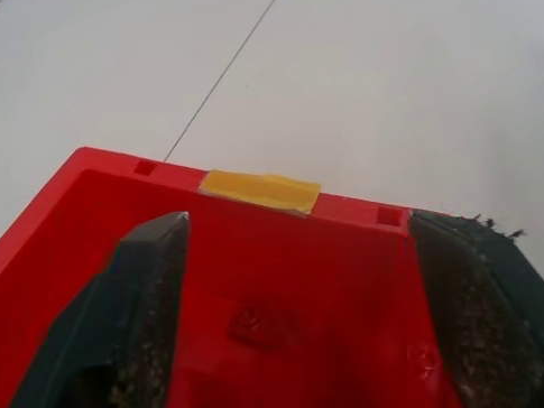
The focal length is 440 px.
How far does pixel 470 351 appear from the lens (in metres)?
0.074

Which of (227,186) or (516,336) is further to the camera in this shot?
(227,186)

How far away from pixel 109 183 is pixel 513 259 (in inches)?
5.20

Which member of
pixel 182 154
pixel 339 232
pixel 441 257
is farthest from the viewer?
pixel 182 154

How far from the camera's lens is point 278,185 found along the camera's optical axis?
141 mm

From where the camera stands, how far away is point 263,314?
18.7cm

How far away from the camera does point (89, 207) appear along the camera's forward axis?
0.164 metres

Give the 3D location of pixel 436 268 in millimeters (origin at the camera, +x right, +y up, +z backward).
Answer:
(32, -12, -87)

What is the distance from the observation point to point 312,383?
172mm

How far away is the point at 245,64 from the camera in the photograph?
32.6 centimetres

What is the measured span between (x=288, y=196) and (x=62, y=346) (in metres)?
0.087

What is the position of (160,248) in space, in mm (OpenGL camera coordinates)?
(-19, -8, -77)

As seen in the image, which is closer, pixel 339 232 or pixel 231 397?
pixel 339 232

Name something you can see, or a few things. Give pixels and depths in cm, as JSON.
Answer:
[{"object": "small red block", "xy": [264, 323], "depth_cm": 18.6}]

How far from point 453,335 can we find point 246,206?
7.7cm

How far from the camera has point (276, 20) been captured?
1.174ft

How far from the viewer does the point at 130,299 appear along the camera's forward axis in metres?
0.066

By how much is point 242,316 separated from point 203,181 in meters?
0.070
